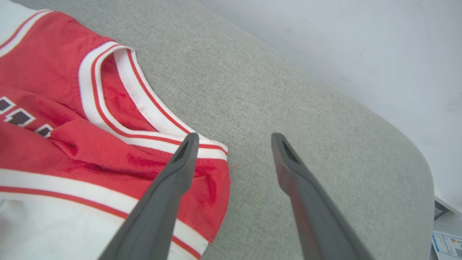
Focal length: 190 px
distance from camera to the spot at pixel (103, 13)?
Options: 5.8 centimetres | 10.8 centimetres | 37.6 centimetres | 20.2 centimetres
20.2 centimetres

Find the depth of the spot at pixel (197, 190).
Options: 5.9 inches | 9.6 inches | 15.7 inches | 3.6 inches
5.9 inches

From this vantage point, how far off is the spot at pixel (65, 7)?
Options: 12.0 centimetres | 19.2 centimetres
19.2 centimetres

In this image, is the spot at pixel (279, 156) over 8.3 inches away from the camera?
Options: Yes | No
No

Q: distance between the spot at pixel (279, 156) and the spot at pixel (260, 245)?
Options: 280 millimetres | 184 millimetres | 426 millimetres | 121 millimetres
121 millimetres

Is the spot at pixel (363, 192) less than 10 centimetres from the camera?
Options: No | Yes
No

